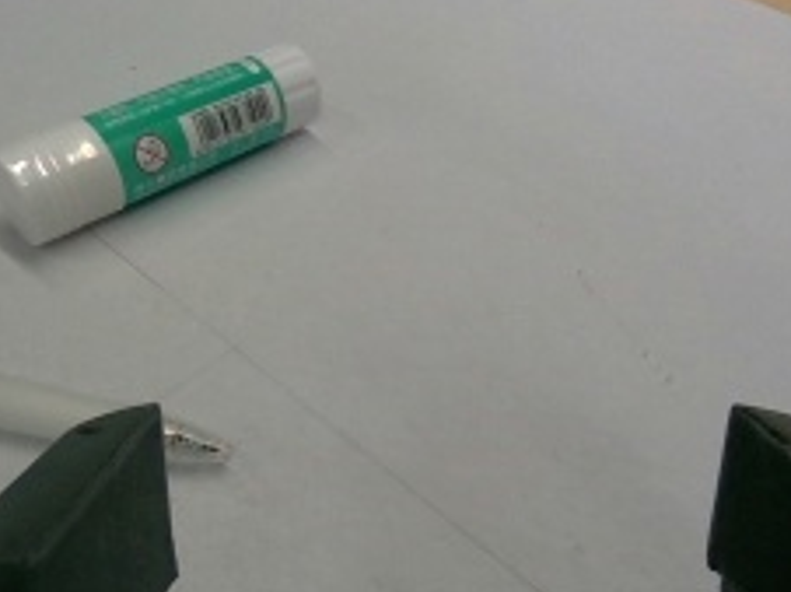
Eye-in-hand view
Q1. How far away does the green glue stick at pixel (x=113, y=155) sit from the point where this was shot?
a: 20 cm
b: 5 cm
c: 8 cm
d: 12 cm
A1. a

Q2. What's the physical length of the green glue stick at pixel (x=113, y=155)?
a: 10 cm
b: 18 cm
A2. a

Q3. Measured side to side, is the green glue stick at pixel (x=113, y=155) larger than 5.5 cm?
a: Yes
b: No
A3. b

